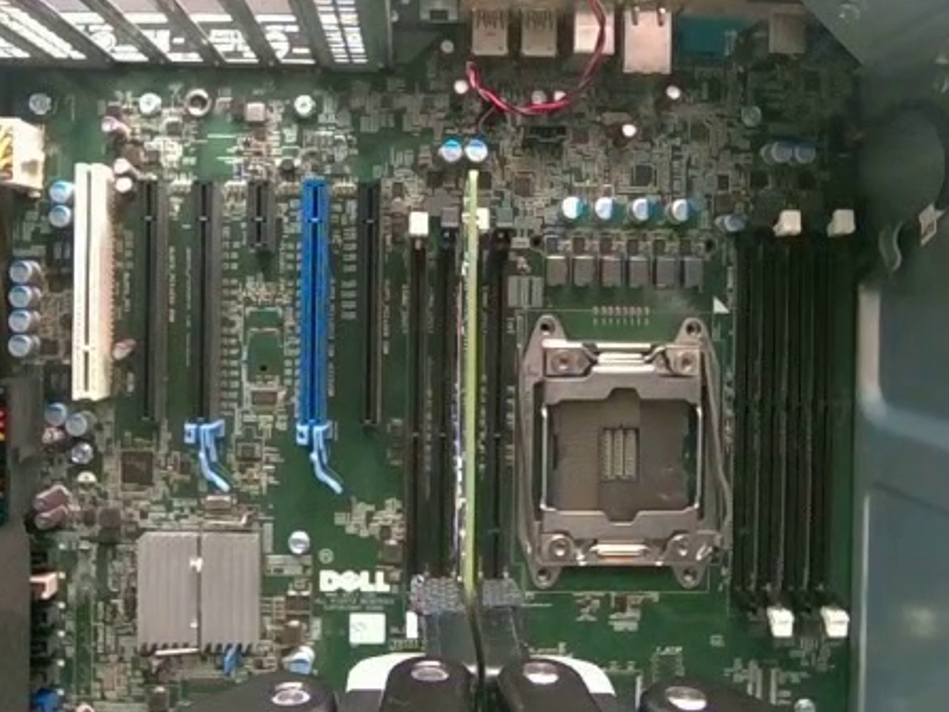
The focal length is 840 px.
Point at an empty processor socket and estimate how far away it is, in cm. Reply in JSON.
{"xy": [617, 450], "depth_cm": 31.8}
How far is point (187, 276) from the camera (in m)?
0.317
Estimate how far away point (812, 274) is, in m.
0.320
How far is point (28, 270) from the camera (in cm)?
30.8
